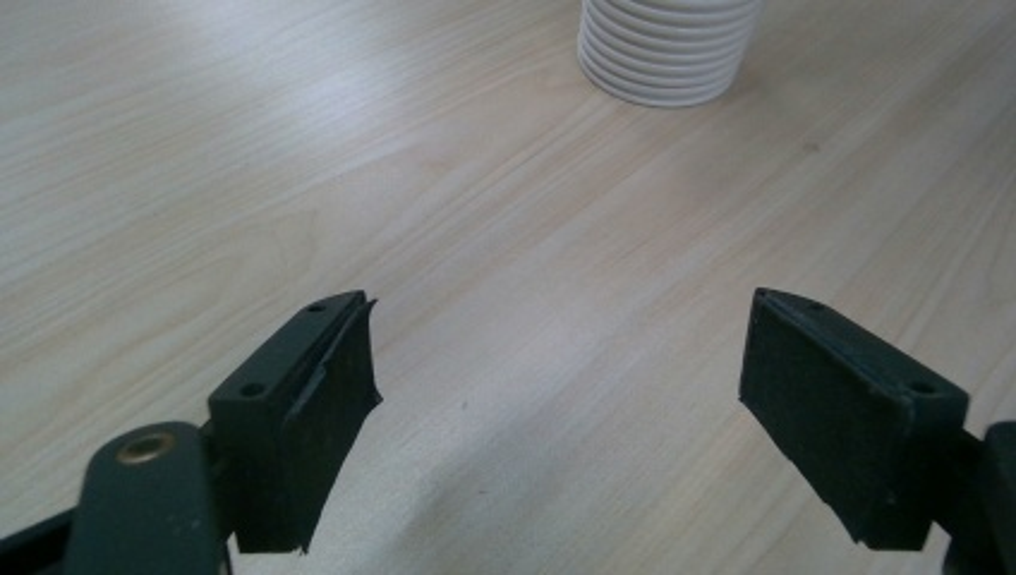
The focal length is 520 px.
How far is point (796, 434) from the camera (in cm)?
8.5
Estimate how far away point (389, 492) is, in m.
0.139
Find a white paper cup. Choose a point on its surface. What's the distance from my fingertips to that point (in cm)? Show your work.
Where the fingertips would meet: pixel (552, 322), depth ≈ 11.4 cm
White paper cup: pixel (662, 49), depth ≈ 20.3 cm
Forward = object depth − fingertip depth = 20.3 − 11.4 = 8.9 cm
Right of the fingertips ≈ 5.1 cm
Down from the fingertips ≈ -10.1 cm
Distance = √(forward² + right² + down²) = √(8.9² + 5.1² + (-10.1)²) = 14.4 cm
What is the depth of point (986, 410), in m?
0.153
